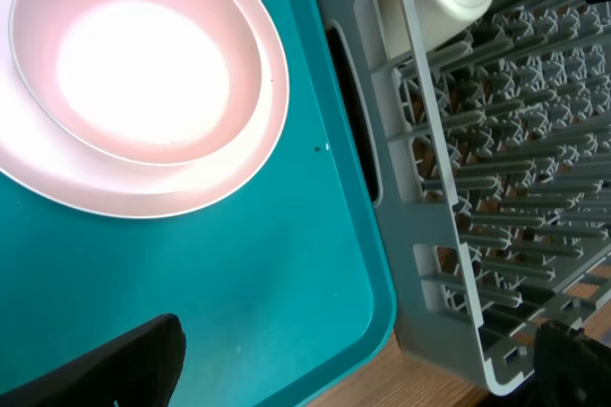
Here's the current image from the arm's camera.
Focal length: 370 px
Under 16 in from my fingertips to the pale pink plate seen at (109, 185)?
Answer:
Yes.
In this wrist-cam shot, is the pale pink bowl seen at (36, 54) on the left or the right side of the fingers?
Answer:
Left.
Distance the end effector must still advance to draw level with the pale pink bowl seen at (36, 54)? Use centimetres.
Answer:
15 cm.
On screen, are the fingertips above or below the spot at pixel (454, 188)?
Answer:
Below.
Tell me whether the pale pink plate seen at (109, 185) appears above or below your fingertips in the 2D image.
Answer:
Above.
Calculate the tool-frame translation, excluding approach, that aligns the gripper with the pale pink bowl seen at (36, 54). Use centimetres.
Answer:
Left by 19 cm / up by 6 cm.
